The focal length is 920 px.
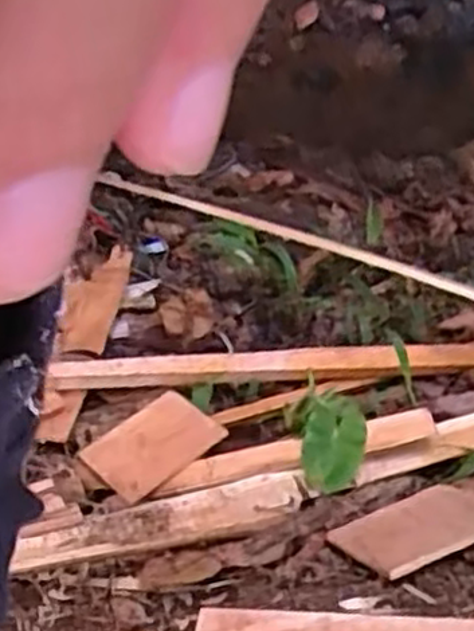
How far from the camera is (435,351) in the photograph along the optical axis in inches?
50.80

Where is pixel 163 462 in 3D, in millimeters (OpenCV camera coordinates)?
(-88, 175, 1080)

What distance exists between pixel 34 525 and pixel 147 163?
96.3cm

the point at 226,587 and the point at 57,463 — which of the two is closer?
the point at 226,587

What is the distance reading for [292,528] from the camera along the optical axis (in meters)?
0.949

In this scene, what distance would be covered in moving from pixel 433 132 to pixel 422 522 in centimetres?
119.8

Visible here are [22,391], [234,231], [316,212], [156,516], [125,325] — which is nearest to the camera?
[22,391]

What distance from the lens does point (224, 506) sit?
3.321 ft

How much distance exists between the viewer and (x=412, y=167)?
1.794 meters

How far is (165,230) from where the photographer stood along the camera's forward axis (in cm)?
145.6

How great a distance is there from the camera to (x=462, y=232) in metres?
1.577

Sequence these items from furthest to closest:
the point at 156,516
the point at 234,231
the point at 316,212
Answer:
1. the point at 316,212
2. the point at 234,231
3. the point at 156,516

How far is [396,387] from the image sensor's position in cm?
123.7

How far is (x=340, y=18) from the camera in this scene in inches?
88.32

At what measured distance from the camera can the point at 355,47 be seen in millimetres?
2230

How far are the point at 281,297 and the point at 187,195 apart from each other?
35.5cm

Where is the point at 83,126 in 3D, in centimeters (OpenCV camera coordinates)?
(-1.0, -1.2, 6.3)

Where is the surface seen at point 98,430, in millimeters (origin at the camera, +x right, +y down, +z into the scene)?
(-174, 143, 1138)

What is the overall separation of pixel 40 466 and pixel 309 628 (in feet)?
1.408

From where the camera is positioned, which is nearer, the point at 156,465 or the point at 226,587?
the point at 226,587

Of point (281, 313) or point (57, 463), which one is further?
point (281, 313)

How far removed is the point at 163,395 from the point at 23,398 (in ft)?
3.347

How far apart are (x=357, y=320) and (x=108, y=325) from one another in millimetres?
362
